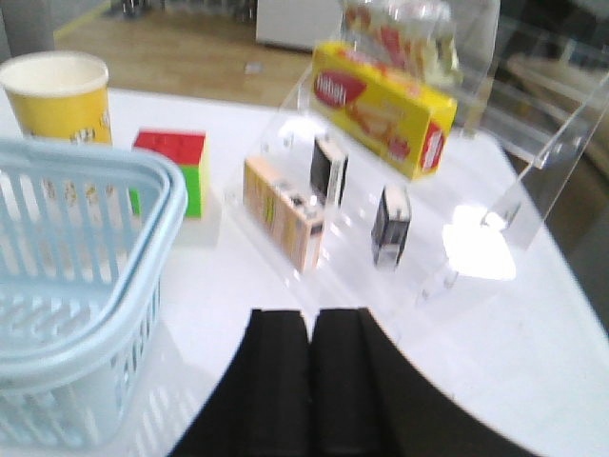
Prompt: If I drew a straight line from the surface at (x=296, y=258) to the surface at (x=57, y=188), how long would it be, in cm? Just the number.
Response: 26.7

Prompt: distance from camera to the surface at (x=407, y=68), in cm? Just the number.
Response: 50.2

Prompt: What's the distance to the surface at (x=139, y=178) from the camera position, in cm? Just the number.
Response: 41.3

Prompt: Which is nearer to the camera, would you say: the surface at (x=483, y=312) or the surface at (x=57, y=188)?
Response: surface at (x=57, y=188)

